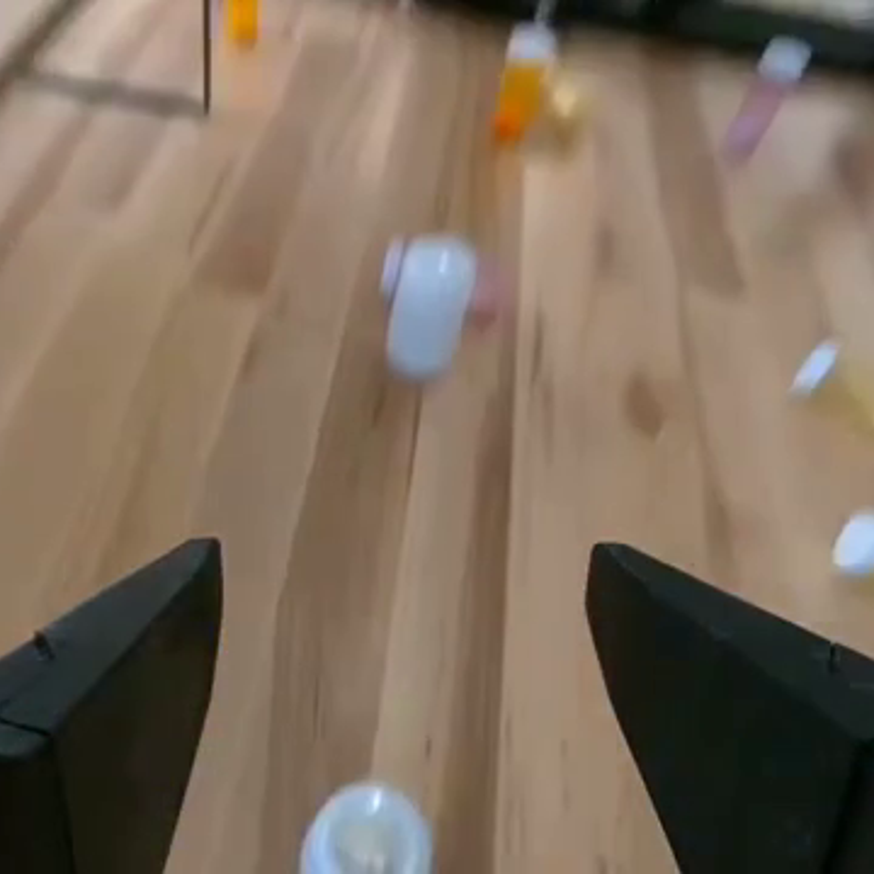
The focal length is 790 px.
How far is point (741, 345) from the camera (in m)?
0.42
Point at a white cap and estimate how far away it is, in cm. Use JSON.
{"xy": [365, 833], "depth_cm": 25.4}
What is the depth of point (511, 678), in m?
0.29
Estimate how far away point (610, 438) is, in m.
0.37
